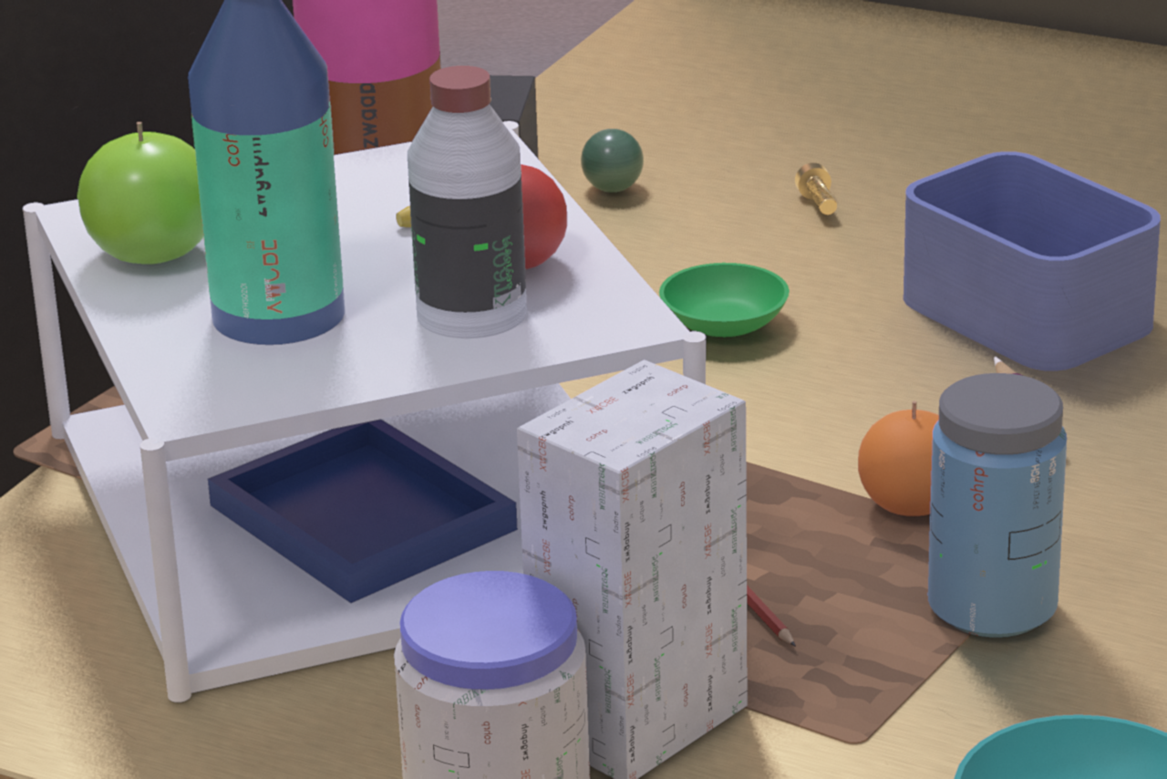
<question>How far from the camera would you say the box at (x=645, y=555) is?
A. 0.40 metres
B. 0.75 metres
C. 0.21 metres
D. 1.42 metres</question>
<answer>D</answer>
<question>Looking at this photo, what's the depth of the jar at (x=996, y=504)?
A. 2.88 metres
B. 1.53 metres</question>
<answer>B</answer>
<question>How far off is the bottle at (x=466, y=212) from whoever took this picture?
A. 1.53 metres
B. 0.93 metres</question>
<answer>A</answer>
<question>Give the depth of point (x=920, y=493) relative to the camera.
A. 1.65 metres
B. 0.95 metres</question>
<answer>A</answer>
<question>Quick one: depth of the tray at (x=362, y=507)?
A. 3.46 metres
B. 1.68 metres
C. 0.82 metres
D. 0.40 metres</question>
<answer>B</answer>
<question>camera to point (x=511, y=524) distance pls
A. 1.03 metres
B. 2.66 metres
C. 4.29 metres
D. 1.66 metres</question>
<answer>D</answer>
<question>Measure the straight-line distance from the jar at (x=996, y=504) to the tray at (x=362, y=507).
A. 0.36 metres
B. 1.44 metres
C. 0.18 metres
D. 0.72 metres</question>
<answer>A</answer>
